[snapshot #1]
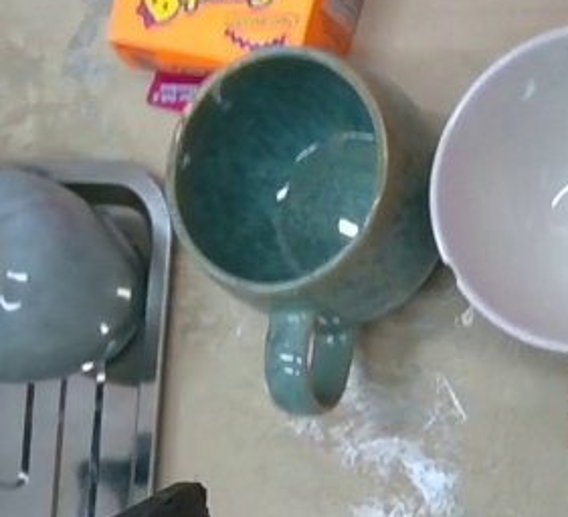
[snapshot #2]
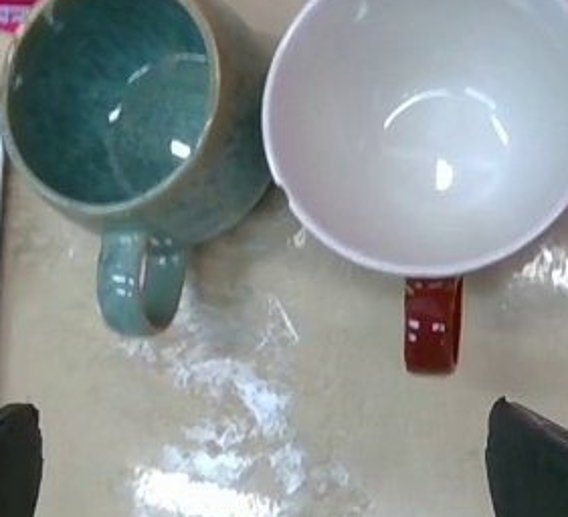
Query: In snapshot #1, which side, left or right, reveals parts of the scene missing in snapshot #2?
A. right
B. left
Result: B
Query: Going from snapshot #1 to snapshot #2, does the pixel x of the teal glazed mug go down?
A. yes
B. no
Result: A
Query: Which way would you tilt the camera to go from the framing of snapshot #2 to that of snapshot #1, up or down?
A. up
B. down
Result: A
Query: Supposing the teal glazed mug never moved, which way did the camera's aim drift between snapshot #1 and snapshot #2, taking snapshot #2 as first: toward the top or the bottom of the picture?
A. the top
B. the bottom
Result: A
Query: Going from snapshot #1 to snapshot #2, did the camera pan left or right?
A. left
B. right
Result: B
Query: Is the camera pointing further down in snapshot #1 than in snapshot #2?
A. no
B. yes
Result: A
